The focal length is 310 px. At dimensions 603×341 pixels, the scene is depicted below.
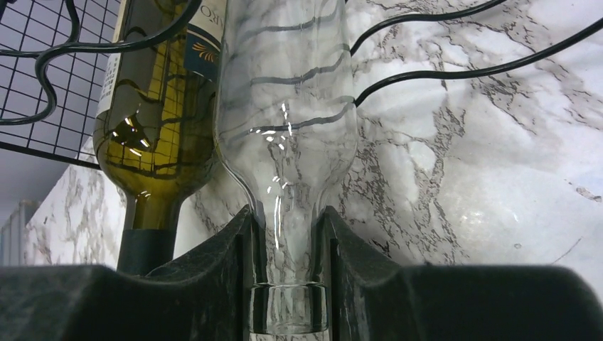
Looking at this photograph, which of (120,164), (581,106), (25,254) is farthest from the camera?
(25,254)

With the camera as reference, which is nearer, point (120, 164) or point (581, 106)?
point (581, 106)

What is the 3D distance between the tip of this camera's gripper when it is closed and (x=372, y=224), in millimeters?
42

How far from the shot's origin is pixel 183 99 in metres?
0.176

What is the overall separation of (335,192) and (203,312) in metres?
0.116

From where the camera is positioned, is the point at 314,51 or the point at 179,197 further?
the point at 179,197

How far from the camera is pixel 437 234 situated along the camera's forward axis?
5.49 inches

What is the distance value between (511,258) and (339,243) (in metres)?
0.078

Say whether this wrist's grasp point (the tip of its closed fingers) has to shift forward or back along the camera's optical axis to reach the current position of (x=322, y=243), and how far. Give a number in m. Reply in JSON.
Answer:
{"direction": "back", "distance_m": 0.026}

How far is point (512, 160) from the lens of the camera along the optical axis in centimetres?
13.0

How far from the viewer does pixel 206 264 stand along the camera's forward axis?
78 mm

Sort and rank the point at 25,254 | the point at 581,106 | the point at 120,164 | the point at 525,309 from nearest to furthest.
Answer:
the point at 525,309 < the point at 581,106 < the point at 120,164 < the point at 25,254

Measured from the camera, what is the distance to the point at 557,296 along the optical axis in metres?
0.032

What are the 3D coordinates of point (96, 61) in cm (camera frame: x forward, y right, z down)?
(35.5, -24.1, -12.9)

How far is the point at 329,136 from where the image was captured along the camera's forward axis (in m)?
0.138

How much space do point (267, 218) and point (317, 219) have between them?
0.020 metres

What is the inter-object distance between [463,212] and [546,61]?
0.244 feet

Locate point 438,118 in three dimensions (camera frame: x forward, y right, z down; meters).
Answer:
(0.152, 0.067, -0.027)

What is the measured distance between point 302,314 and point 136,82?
14.6 centimetres

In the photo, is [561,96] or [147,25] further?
[147,25]

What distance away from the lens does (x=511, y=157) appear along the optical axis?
13.1cm

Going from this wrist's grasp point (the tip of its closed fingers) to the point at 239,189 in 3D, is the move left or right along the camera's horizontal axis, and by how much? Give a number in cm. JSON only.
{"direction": "left", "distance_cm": 3.9}

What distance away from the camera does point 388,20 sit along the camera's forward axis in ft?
0.572

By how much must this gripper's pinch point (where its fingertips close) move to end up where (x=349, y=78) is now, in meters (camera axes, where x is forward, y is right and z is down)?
(0.013, 0.030, -0.068)

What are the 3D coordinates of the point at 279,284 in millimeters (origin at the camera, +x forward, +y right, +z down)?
(113, -9, 41)

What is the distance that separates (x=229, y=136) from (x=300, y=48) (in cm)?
5.3

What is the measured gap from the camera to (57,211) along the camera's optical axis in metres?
0.377
